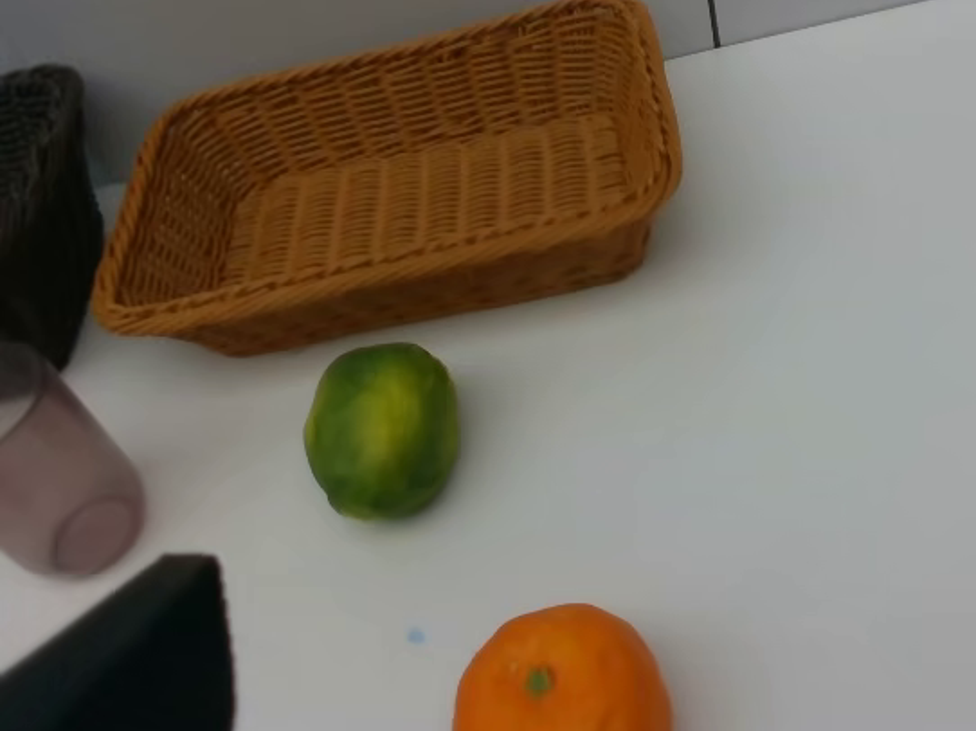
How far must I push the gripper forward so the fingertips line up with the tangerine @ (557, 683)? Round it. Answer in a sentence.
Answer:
The approach-axis offset between the TCP and the tangerine @ (557, 683) is 15 centimeters.
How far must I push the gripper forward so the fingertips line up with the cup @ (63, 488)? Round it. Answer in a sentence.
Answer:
The approach-axis offset between the TCP and the cup @ (63, 488) is 26 centimeters.
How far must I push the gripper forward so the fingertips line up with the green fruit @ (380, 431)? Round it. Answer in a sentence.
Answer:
The approach-axis offset between the TCP and the green fruit @ (380, 431) is 26 centimeters.
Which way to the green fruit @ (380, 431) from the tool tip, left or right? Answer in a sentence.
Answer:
To reach the green fruit @ (380, 431), the hand has to go left.
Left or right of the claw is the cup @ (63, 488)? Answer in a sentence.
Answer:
Horizontally, the cup @ (63, 488) is offset from the gripper to the left.
